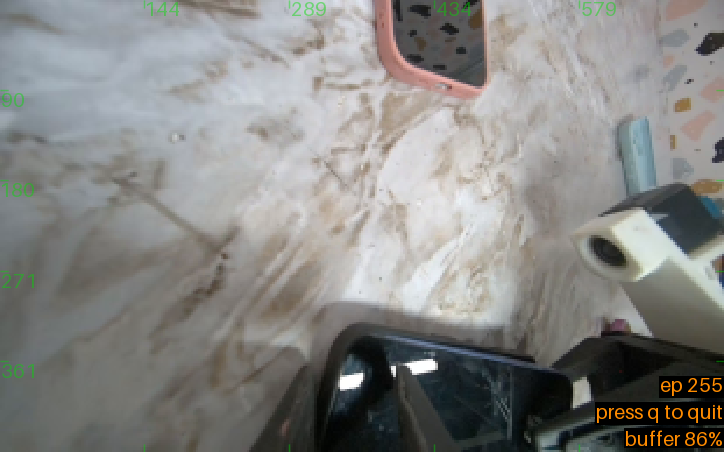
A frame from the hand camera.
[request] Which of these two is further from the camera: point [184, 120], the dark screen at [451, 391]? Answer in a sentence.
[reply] The dark screen at [451, 391] is further.
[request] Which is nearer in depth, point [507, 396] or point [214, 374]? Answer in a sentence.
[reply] Point [214, 374] is in front.
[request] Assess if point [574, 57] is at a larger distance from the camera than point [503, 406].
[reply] yes
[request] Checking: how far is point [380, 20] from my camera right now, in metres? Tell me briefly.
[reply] About 0.119 m.
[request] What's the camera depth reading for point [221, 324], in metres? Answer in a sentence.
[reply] Point [221, 324] sits about 0.084 m away.
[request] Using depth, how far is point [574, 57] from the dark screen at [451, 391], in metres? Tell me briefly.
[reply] Around 0.306 m.
